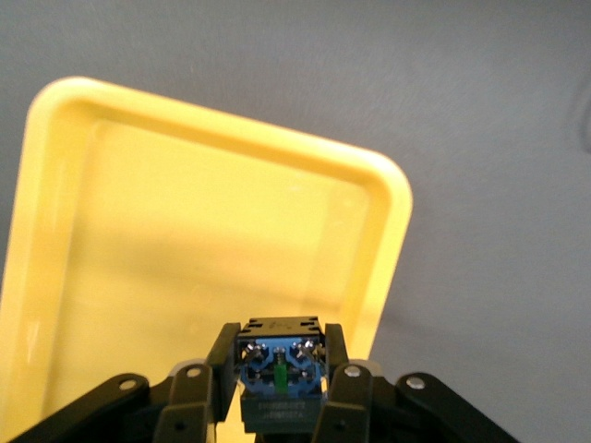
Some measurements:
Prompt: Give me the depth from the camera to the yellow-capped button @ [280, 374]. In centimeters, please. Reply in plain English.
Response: It's roughly 13.8 cm from the lens.

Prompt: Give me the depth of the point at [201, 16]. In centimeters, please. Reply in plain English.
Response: It's roughly 25.4 cm from the lens.

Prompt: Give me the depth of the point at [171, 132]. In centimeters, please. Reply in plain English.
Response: It's roughly 25.6 cm from the lens.

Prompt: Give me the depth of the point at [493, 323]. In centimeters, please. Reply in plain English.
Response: It's roughly 28.0 cm from the lens.

